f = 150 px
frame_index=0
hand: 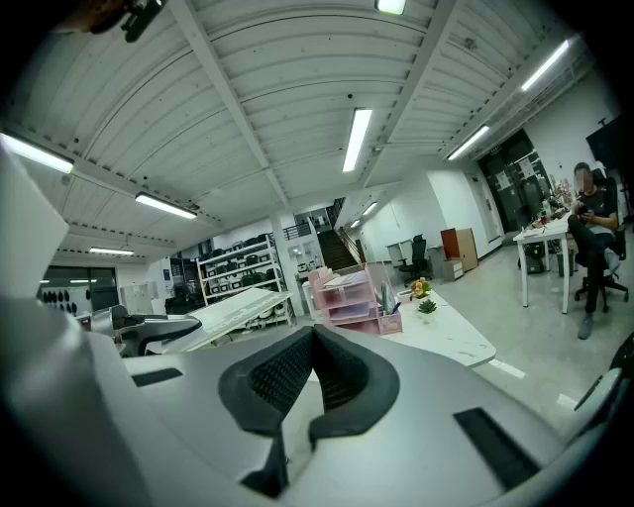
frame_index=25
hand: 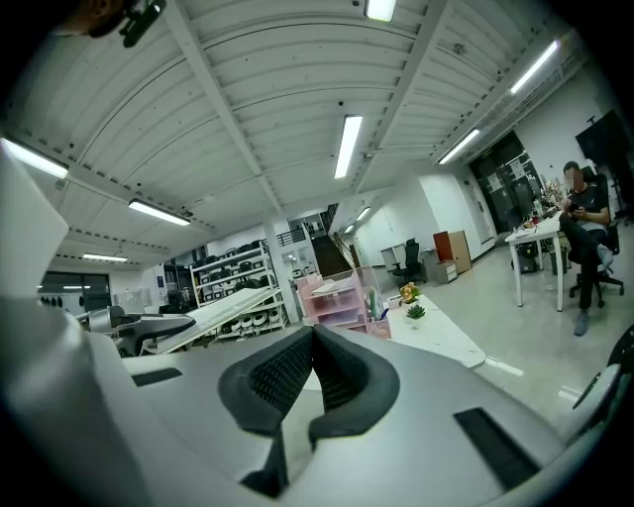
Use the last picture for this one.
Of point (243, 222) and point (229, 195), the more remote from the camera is point (243, 222).
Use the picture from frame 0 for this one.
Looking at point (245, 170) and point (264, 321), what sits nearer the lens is point (245, 170).
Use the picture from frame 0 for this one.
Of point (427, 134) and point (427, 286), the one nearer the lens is point (427, 286).
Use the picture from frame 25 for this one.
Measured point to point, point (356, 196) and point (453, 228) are two hundred fifty-three centimetres apart.
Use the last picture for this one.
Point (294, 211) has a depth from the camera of three hundred sixty-seven centimetres.
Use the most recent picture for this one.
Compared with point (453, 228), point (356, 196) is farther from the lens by one hundred twelve centimetres.
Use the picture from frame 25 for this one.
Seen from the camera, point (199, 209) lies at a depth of two hundred fifty-six centimetres.
